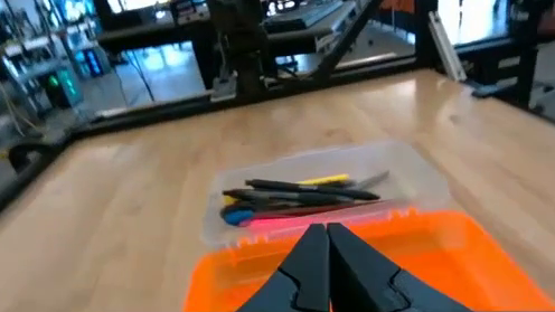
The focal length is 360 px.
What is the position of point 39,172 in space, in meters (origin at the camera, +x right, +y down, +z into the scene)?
(-0.404, 0.029, 0.623)

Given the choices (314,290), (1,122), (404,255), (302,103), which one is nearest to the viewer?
(314,290)

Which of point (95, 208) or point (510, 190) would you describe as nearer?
point (510, 190)

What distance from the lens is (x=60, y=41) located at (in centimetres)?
403.4

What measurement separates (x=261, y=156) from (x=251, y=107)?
0.223 metres

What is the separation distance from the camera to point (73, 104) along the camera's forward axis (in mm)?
4114

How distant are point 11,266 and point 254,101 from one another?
0.482 meters

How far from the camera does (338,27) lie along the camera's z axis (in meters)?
1.038

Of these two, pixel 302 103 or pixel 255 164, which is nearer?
pixel 255 164

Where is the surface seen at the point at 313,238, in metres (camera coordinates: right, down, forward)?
(0.009, 0.021, 0.093)

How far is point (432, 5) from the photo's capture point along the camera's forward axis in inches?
27.61

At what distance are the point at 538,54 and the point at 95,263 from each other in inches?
36.20

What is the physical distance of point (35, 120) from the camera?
3.900 metres

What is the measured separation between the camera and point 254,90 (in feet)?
2.409

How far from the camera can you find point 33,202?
0.526 meters

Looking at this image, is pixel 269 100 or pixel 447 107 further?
pixel 269 100

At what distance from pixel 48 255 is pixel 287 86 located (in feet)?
1.650

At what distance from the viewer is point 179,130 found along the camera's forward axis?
0.683 m

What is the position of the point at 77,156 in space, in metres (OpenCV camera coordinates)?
(-0.362, 0.001, 0.667)

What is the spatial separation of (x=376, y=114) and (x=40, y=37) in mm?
4435

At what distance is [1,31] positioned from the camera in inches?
147.63

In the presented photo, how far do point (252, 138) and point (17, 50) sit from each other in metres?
4.295

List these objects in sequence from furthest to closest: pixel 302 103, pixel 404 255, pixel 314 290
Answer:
pixel 302 103, pixel 404 255, pixel 314 290
